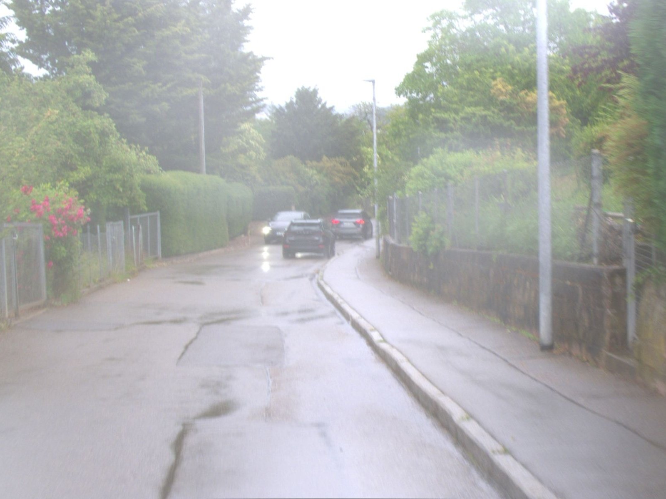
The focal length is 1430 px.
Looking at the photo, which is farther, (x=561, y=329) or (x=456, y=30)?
(x=456, y=30)

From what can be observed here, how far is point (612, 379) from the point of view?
11.8m

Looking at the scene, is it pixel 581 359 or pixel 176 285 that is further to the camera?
pixel 176 285

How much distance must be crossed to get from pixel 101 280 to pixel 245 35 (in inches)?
1584

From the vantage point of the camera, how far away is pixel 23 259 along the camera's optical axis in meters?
20.4

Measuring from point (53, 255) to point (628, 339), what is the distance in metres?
12.7

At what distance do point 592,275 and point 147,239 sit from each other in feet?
85.6

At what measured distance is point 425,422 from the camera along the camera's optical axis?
1088 cm

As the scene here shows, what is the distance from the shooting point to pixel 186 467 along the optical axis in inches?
352

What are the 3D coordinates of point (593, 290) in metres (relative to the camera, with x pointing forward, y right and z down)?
(13.95, 2.54, 0.40)

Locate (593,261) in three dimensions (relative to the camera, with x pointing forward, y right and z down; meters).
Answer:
(14.32, 2.61, 0.12)

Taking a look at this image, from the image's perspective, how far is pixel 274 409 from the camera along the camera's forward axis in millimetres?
11524

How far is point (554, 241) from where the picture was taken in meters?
14.5

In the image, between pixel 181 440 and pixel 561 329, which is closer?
pixel 181 440

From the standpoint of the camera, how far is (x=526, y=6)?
65911 mm

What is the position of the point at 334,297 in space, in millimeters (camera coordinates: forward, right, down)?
(26594, 37, 889)

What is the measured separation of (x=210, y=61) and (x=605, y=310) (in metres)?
52.7

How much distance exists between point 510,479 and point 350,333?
10402 millimetres

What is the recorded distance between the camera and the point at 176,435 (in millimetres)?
10309

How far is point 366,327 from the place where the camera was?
19.1 m

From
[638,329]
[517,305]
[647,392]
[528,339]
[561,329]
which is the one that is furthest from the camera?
[517,305]

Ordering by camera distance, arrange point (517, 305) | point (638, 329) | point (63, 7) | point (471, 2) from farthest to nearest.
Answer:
1. point (471, 2)
2. point (63, 7)
3. point (517, 305)
4. point (638, 329)

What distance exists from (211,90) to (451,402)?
52077 mm
